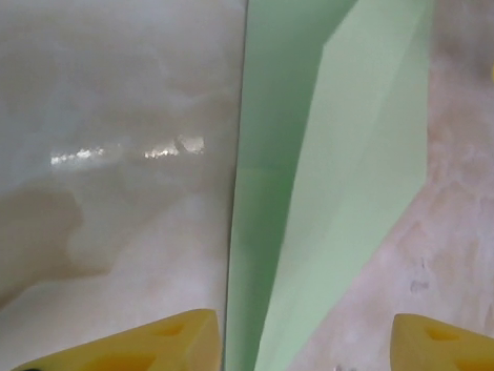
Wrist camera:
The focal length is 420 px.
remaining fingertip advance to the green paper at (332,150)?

77 millimetres along the approach axis.

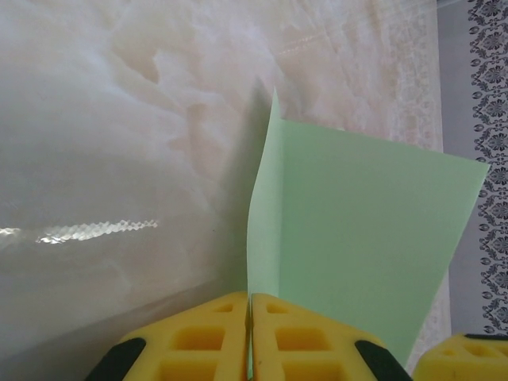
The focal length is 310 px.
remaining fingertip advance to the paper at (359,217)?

33 millimetres along the approach axis.

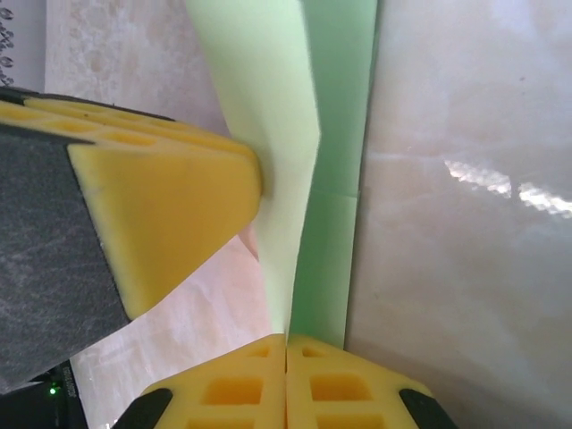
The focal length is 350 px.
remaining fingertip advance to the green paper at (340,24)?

22 millimetres along the approach axis.

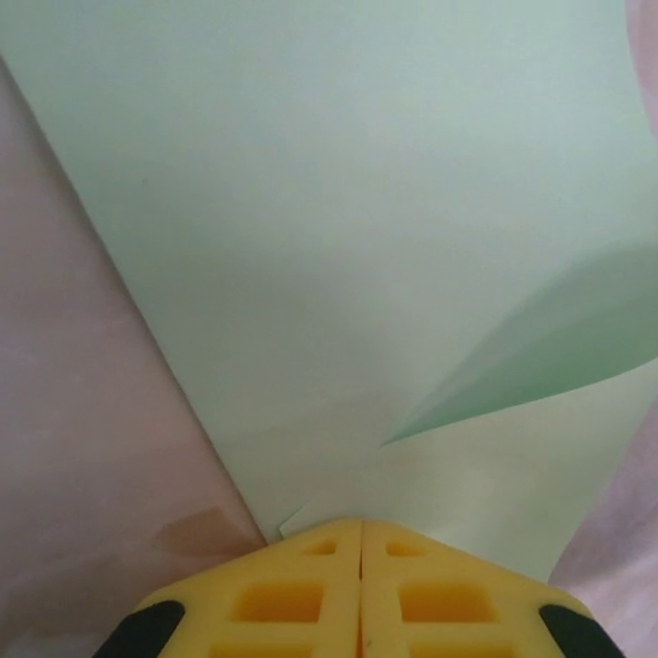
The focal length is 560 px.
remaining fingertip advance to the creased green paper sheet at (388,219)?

12 millimetres along the approach axis.

